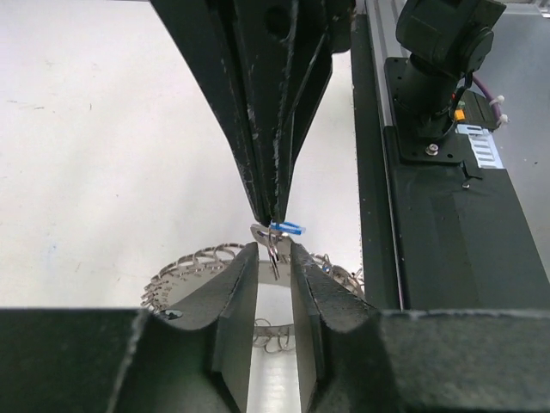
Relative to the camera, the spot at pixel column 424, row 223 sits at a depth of 34 cm.
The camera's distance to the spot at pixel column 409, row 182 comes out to 37 cm.
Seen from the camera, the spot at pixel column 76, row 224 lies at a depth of 34 cm.
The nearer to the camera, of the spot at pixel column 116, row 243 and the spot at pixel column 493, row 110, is the spot at pixel column 116, row 243.
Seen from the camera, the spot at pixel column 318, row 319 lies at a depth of 7 cm.
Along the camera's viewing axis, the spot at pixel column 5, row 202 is 35 cm out.
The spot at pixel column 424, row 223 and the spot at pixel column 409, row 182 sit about 5 cm from each other.
